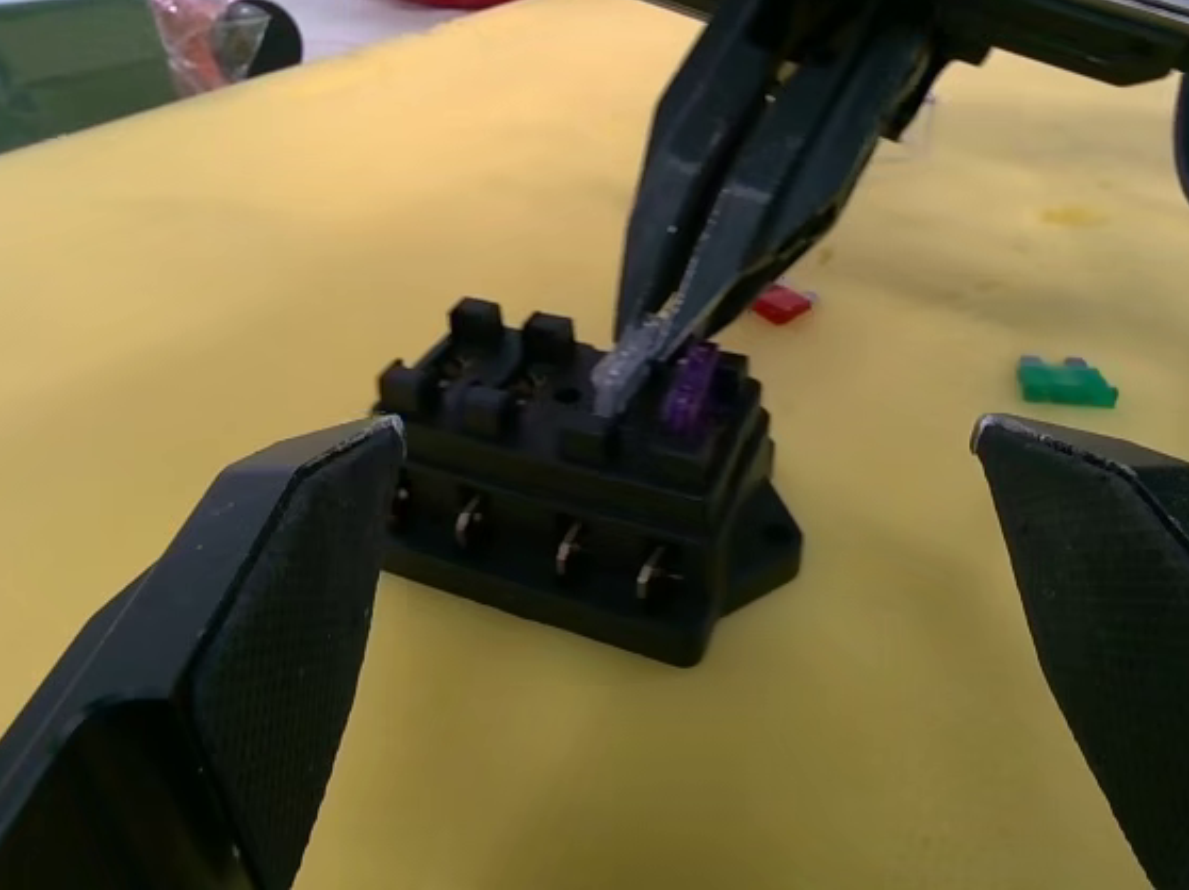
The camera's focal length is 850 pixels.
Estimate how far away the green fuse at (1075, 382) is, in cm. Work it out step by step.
Physical size ≈ 1.9 cm
Edges: (1016, 380), (1110, 384)
Apparent size = √((1110 − 1016)² + (384 − 380)²) = 94 px
Distance from the camera = focal length × physical size / apparent size = 850 × 1.9 / 94 = 17.2 cm
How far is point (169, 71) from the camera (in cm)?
38.3
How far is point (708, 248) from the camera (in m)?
0.136
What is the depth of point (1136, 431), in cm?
17.3
